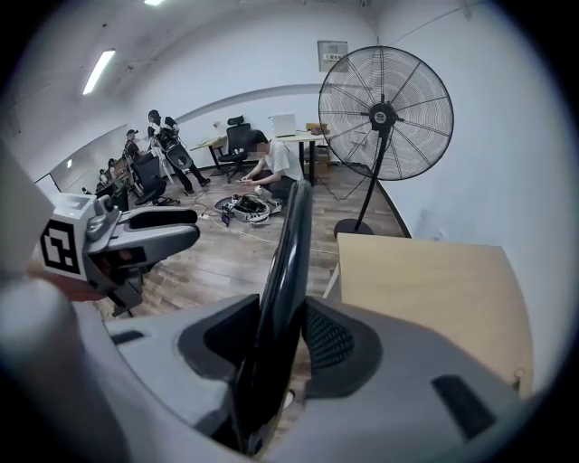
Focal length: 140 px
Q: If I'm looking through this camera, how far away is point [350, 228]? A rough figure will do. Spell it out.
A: four feet
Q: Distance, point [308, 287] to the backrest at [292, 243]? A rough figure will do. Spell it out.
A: three feet
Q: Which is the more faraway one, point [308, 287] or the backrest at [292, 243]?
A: point [308, 287]
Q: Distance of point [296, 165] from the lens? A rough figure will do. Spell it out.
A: five feet
